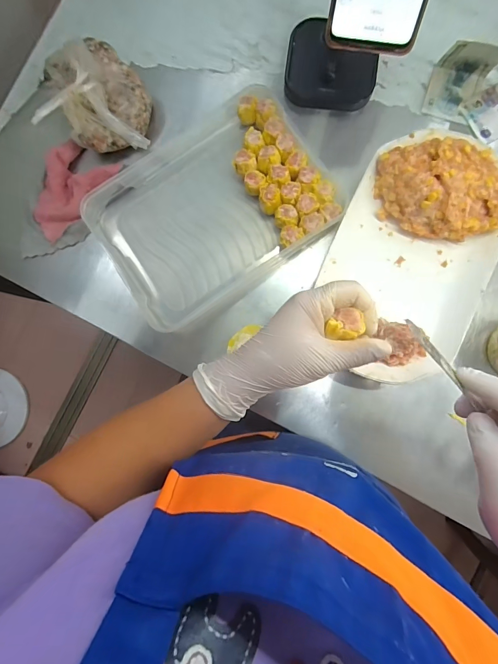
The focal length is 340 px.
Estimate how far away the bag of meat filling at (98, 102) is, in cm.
46.6
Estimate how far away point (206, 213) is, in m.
0.45
